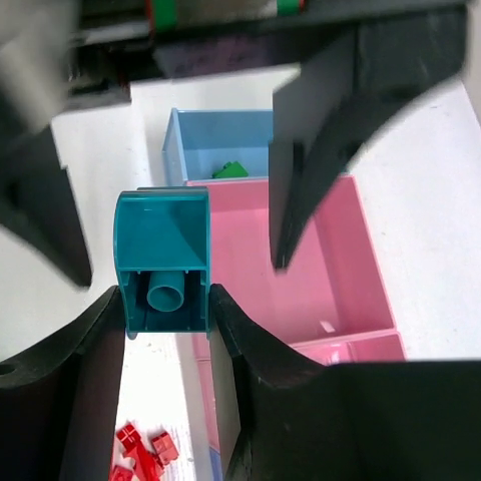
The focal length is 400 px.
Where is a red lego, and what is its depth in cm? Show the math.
Pixel: (163, 445)
Edges: (158, 436), (171, 461)
Size in pixels = √((171 − 158)² + (461 − 436)²) = 28 px
Actual size ≈ 2.3 cm
Distance = focal length × actual size / size in pixels = 400 × 2.3 / 28 = 32.9 cm
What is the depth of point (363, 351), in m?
0.381
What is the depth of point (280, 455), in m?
0.055
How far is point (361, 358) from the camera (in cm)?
38.5
